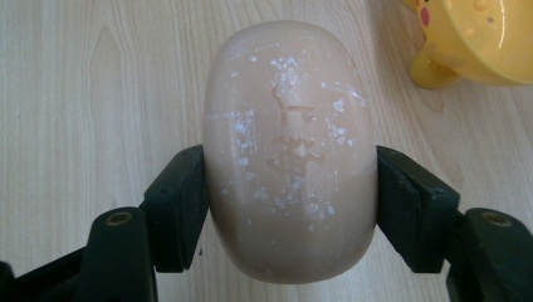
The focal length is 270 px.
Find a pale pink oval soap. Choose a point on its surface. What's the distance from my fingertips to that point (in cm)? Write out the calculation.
Where the fingertips would meet: at (287, 171), depth ≈ 11.2 cm
Pale pink oval soap: at (289, 145), depth ≈ 7.3 cm
Ahead = object depth − fingertip depth = 7.3 − 11.2 = -3.9 cm
Right of the fingertips ≈ -0.3 cm
Down from the fingertips ≈ -1.0 cm
Total distance = √(ahead² + right² + down²) = √((-3.9)² + (-0.3)² + (-1.0)²) = 4.0 cm
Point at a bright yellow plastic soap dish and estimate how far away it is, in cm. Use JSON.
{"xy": [497, 34], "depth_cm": 14.3}
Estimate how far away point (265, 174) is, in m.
0.074
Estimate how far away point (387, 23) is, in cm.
18.7
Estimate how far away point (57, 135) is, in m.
0.185
